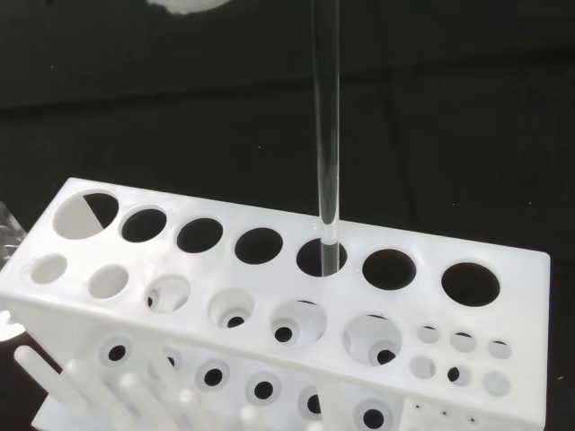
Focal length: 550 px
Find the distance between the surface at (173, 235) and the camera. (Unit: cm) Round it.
Depth: 25 cm.
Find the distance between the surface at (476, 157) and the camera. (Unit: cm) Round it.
Depth: 38 cm.
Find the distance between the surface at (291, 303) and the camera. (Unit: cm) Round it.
Depth: 22 cm.
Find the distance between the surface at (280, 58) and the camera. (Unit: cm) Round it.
Depth: 48 cm.
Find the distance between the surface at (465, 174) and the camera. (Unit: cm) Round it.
Depth: 37 cm.
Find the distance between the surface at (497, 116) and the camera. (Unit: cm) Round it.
Depth: 40 cm.
